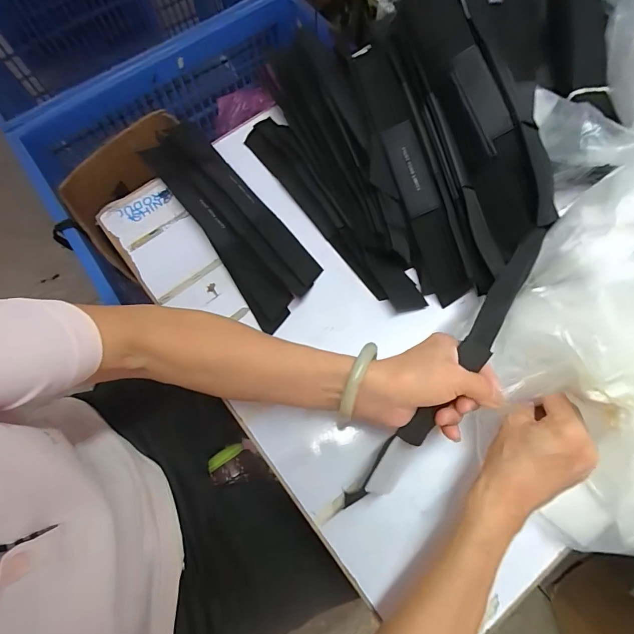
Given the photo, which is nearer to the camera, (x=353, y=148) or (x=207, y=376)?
(x=207, y=376)

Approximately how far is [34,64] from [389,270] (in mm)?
1514

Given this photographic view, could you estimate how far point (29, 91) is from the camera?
130.0 cm

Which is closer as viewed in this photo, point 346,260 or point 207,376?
point 207,376

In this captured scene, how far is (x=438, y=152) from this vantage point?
15.81 inches

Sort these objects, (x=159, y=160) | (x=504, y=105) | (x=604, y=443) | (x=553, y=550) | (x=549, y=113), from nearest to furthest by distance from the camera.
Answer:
(x=604, y=443)
(x=553, y=550)
(x=504, y=105)
(x=549, y=113)
(x=159, y=160)

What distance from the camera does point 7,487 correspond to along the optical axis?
8.70 inches

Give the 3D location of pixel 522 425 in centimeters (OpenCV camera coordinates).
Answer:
(17.0, 9.0, 31.6)

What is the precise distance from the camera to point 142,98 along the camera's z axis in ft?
3.284

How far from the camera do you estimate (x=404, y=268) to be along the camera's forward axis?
44.5 cm

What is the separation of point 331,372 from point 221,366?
9.1 centimetres

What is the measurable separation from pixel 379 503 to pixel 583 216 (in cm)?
32.4

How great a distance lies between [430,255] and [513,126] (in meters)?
0.154

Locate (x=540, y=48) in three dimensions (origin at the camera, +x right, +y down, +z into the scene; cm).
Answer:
(28.4, -34.1, 48.4)

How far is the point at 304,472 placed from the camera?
38.7cm

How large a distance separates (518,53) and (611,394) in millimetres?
408

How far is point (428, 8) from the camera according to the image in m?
0.457

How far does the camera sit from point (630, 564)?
81.1cm

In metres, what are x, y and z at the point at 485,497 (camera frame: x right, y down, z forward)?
(0.129, 0.138, 0.291)

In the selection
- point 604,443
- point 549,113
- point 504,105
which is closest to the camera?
point 604,443

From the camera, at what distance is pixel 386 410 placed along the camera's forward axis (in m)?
0.302

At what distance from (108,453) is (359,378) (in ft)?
0.929

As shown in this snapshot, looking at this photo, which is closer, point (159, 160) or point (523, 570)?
point (523, 570)
